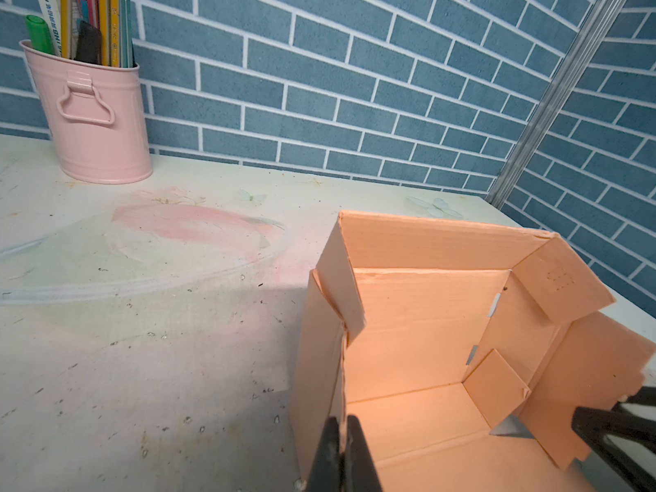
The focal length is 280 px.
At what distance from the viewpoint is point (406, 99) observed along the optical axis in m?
0.55

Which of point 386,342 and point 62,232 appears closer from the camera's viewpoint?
point 386,342

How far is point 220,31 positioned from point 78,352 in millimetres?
418

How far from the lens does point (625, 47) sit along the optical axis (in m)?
0.55

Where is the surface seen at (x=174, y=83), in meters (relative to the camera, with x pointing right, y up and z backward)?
(-0.223, 0.221, -0.435)

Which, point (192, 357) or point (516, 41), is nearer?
point (192, 357)

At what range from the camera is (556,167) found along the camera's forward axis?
2.100 ft

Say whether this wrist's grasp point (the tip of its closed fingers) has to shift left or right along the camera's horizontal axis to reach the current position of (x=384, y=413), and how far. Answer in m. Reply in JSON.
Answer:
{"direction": "right", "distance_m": 0.038}

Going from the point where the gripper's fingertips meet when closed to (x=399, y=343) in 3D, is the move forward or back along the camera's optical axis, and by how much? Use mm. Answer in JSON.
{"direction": "forward", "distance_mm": 95}

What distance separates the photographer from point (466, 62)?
1.802ft

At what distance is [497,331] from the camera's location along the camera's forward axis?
0.655 ft

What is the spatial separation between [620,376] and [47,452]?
313 millimetres

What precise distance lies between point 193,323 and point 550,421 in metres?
0.27

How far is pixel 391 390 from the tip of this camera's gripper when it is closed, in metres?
0.13

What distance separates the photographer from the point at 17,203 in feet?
0.97

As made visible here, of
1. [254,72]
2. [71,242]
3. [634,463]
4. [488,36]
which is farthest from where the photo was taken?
[488,36]

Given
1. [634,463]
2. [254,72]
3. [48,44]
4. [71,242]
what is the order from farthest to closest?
[254,72]
[48,44]
[71,242]
[634,463]

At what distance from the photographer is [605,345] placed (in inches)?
5.96

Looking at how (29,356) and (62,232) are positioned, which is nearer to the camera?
(29,356)

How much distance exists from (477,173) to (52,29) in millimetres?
769

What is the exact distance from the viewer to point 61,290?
8.80 inches

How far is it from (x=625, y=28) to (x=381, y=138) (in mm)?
515

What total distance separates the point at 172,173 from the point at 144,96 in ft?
0.37

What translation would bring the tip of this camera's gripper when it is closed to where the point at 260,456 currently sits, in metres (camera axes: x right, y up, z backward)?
(-0.043, -0.058, -0.067)

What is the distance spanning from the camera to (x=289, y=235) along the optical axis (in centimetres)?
36.2

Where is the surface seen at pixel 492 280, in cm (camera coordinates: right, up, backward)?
(11.9, -2.4, -19.1)

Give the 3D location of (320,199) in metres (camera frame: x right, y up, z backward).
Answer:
(-0.012, 0.070, -0.471)
